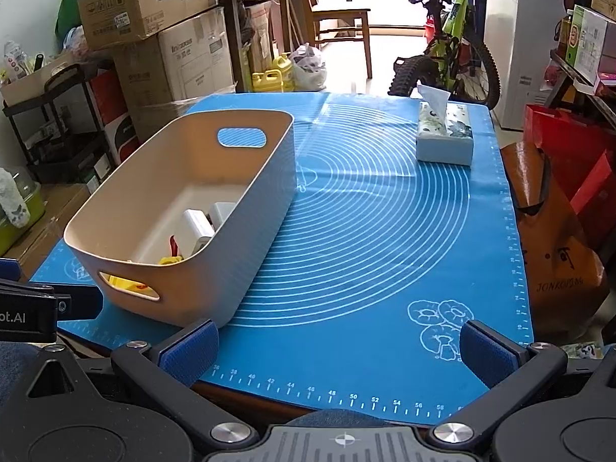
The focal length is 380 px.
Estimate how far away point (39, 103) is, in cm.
87.9
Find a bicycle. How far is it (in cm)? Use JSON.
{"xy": [457, 62], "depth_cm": 120.0}
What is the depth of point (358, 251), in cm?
47.1
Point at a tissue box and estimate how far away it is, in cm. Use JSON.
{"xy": [448, 144], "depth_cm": 58.3}
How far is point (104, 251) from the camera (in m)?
0.414
